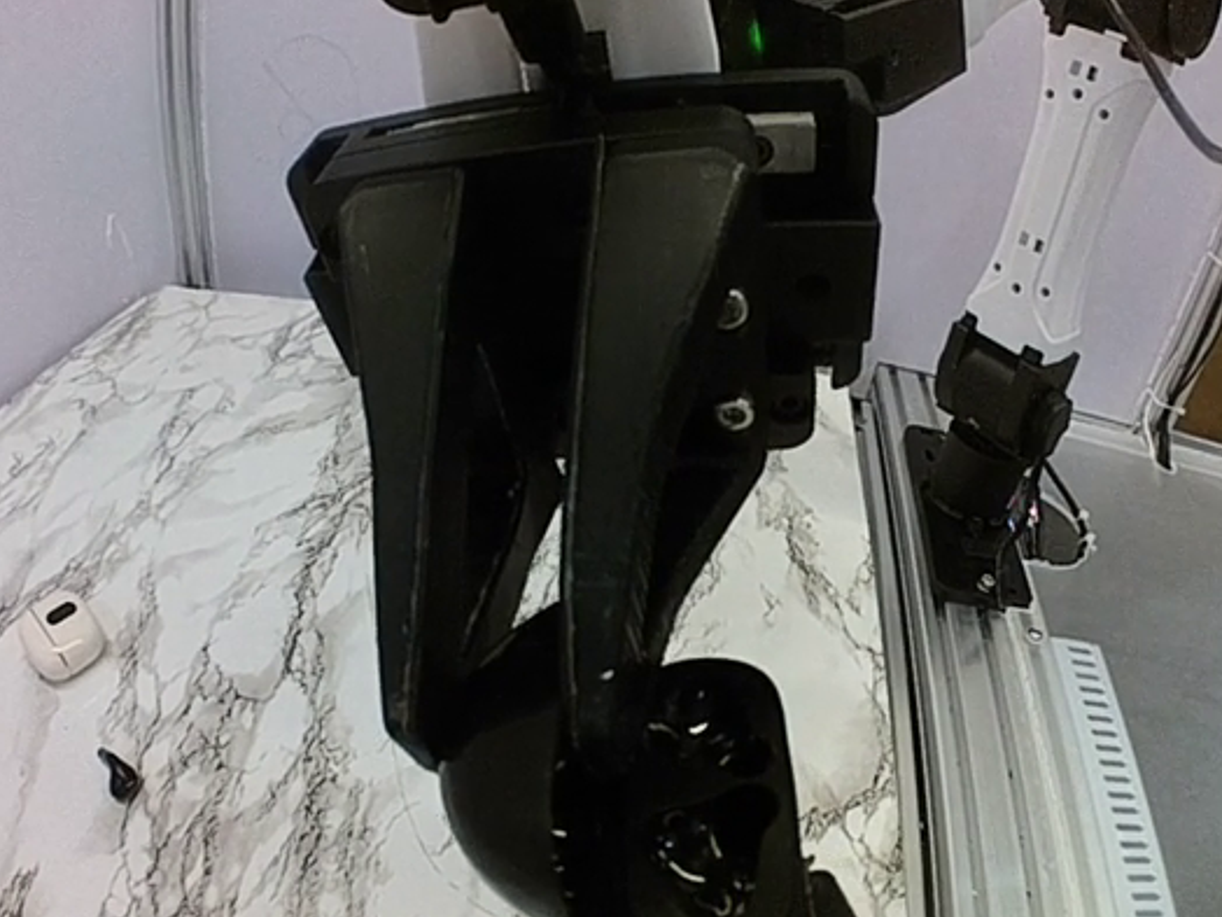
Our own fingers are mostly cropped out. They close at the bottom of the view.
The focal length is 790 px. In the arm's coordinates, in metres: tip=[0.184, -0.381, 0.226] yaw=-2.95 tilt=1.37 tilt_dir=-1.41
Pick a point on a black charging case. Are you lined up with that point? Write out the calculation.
Black charging case: at (703, 822)
Where the gripper would land if it went straight down: (712, 906)
Error right in the picture ≈ -0.003 m
Error up in the picture ≈ 0.004 m
Picture right, in the arm's axes = (cos(yaw), sin(yaw)) = (cos(-2.95), sin(-2.95)) = (-0.982, -0.190)
Picture up, in the arm's axes = (-sin(yaw), cos(yaw)) = (0.190, -0.982)
Move = error right × picture right + error up × picture up = -0.003 × (-0.982, -0.190) + 0.004 × (0.190, -0.982) = (0.004, -0.003) m
Target = tip + move = (0.184, -0.381) + (0.004, -0.003) = (0.188, -0.384) m
Length of the move = √(0.004² + (-0.003)²) = 0.005 m
Lined up (within 0.02 m)? 0.005 < 0.02, so yes
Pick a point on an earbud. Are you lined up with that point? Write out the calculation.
Earbud: at (113, 773)
Where the gripper would land if it went straight down: (712, 906)
Error right in the picture ≈ -0.241 m
Error up in the picture ≈ 0.102 m
Picture right, in the arm's axes = (cos(yaw), sin(yaw)) = (cos(-2.95), sin(-2.95)) = (-0.982, -0.190)
Picture up, in the arm's axes = (-sin(yaw), cos(yaw)) = (0.190, -0.982)
Move = error right × picture right + error up × picture up = -0.241 × (-0.982, -0.190) + 0.102 × (0.190, -0.982) = (0.256, -0.054) m
Target = tip + move = (0.184, -0.381) + (0.256, -0.054) = (0.440, -0.435) m
Length of the move = √(0.256² + (-0.054)²) = 0.262 m
Lined up (within 0.02 m)? 0.262 ≥ 0.02, so no
